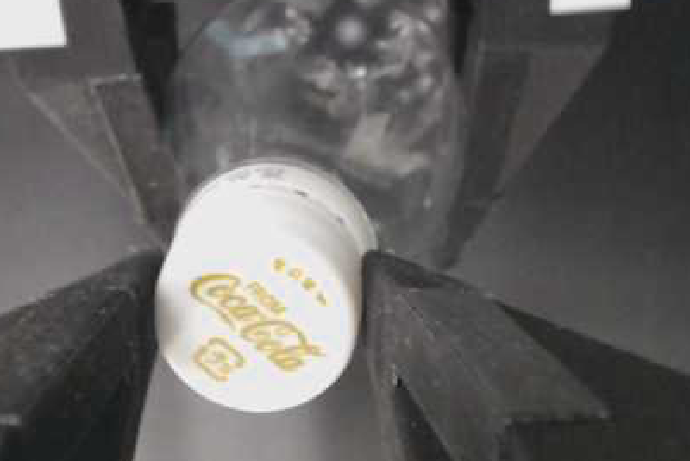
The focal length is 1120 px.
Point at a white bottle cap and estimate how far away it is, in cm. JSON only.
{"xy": [259, 285], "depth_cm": 15.6}
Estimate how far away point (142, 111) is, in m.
0.229
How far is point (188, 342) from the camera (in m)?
0.160
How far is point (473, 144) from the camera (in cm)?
23.1
